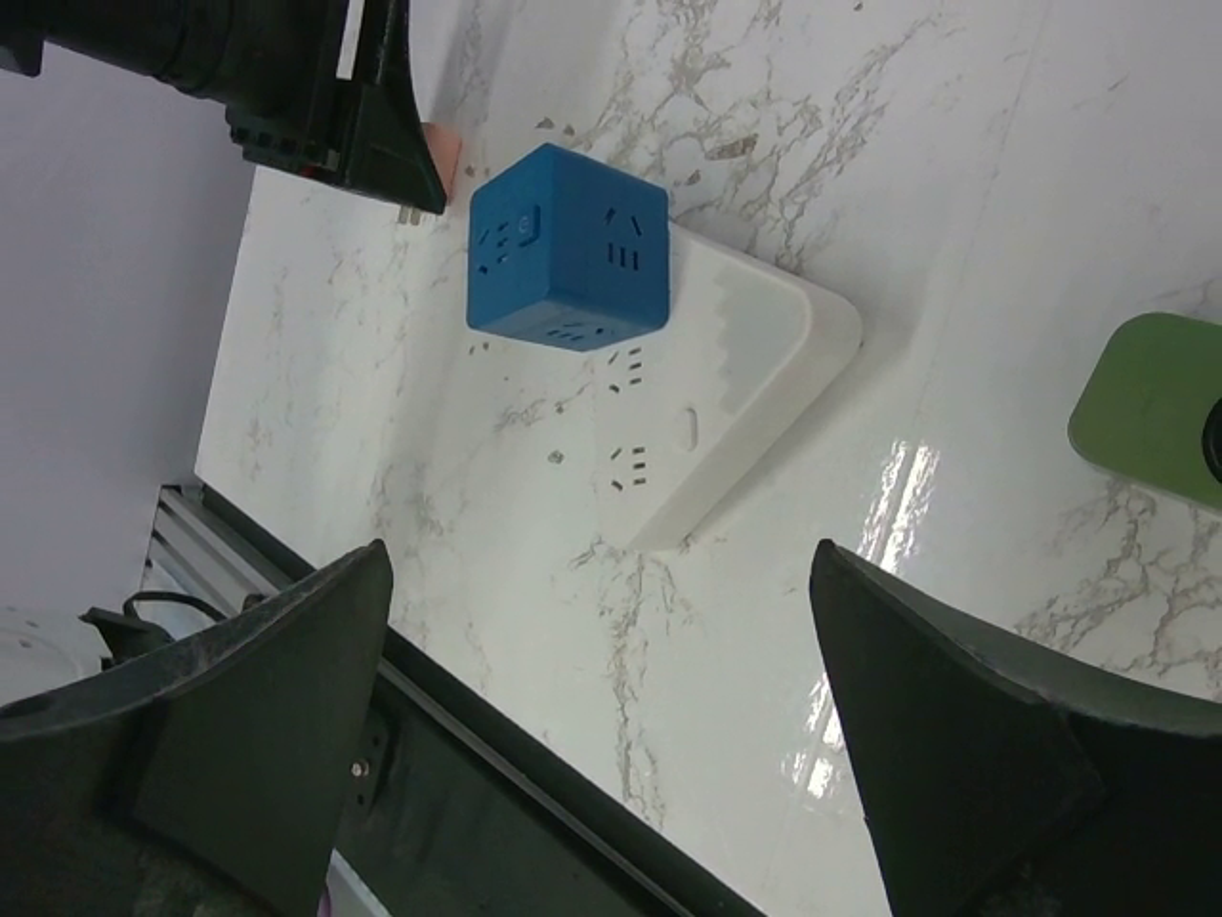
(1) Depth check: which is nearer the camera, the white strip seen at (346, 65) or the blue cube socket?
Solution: The blue cube socket is nearer the lens.
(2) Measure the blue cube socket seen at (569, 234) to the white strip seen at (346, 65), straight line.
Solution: The distance is about 8.1 inches.
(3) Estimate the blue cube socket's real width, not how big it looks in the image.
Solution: Something like 3.1 inches.
